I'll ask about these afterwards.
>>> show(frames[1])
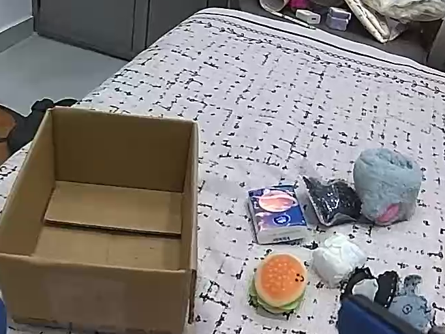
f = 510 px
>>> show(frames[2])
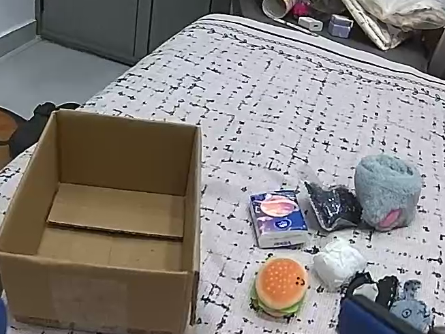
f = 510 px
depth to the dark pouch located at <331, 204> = 536 mm
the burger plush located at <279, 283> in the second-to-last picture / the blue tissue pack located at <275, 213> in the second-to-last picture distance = 97 mm
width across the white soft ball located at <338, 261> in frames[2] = 49 mm
